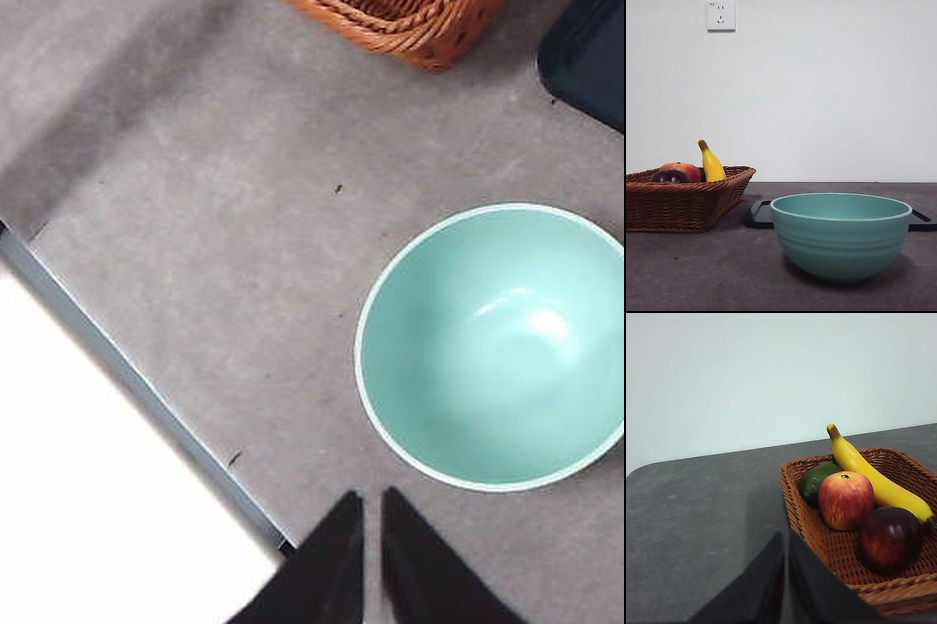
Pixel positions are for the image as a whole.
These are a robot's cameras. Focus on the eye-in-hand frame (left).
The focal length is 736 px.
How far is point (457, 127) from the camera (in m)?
0.400
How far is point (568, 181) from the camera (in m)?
0.367
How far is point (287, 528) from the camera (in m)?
0.355
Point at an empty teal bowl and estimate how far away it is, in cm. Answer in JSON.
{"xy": [507, 344], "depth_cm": 34.6}
